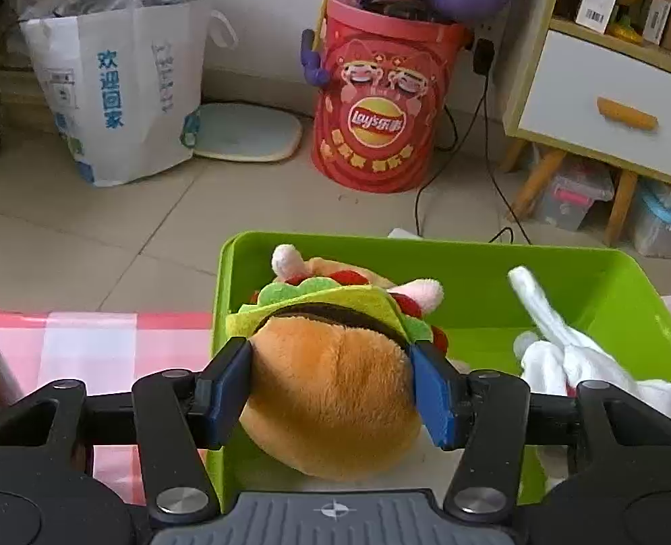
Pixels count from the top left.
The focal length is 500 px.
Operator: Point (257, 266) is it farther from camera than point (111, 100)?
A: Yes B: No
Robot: B
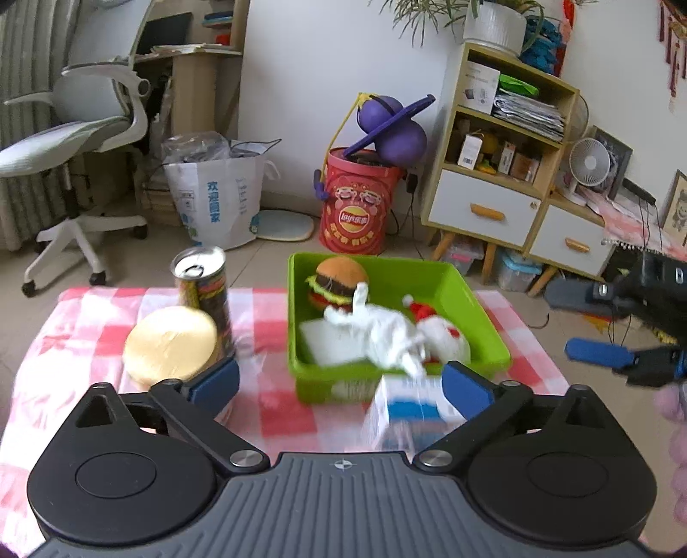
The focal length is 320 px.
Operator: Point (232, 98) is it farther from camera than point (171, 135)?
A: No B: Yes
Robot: B
